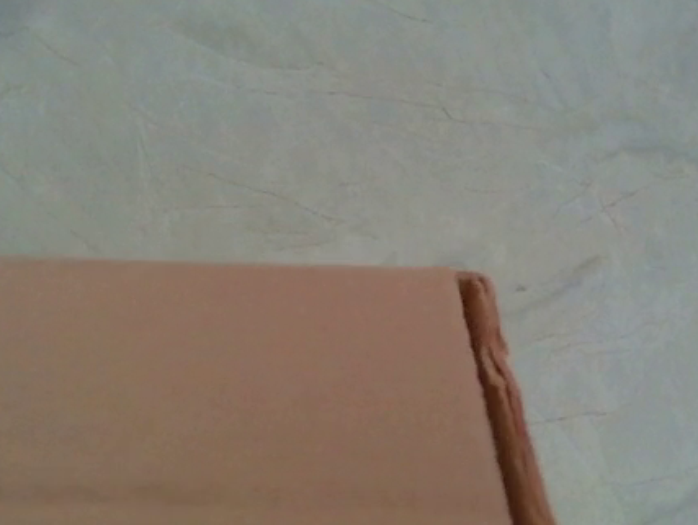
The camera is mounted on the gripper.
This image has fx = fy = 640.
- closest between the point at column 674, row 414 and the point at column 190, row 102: The point at column 190, row 102.
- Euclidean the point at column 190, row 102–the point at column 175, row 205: 4 cm.
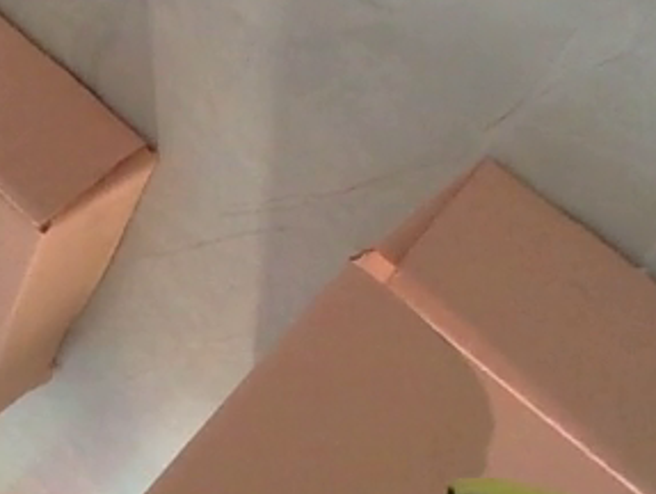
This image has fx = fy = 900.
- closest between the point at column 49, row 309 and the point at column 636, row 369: The point at column 636, row 369.
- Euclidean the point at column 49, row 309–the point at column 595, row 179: 17 cm.
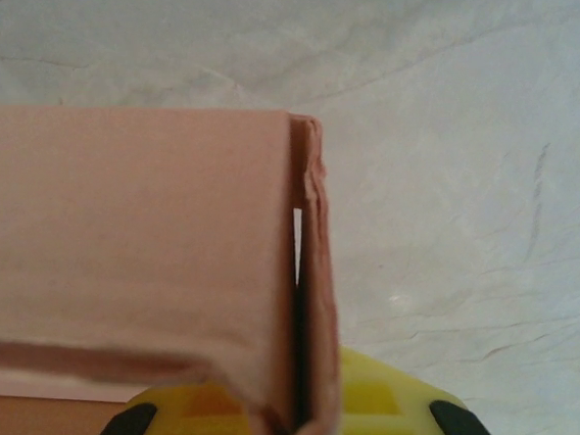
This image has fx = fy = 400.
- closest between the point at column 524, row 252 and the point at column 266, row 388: The point at column 266, row 388.
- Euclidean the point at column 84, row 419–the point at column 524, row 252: 18 cm.
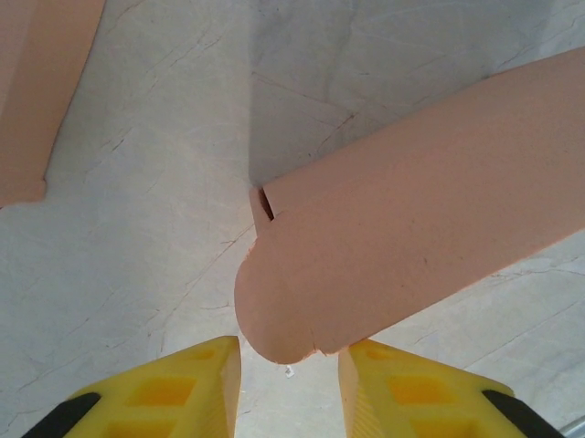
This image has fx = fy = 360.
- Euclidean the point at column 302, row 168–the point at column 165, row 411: 15 cm.
